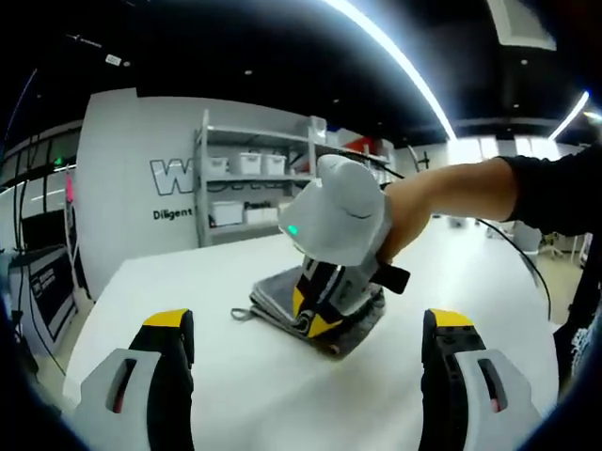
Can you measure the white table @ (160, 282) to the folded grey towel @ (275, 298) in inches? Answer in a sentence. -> From the white table @ (160, 282) to the folded grey towel @ (275, 298) it is 15.5 in.
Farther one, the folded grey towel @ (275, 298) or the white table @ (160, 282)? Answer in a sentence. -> As for the folded grey towel @ (275, 298) and the white table @ (160, 282), the farther away is the white table.
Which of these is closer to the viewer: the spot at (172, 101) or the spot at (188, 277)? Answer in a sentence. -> Between the spot at (172, 101) and the spot at (188, 277), the one closer to the camera is the spot at (188, 277).
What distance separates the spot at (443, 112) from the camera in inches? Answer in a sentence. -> In camera coordinates, the spot at (443, 112) has a depth of 106.8 in.
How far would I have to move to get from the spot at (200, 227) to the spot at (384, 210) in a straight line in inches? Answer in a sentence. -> From the spot at (200, 227) to the spot at (384, 210) it is 98.2 in.
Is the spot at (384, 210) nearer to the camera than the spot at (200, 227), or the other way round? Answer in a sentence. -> In the depth comparison of the spot at (200, 227) and the spot at (384, 210), the closer one is the spot at (384, 210).
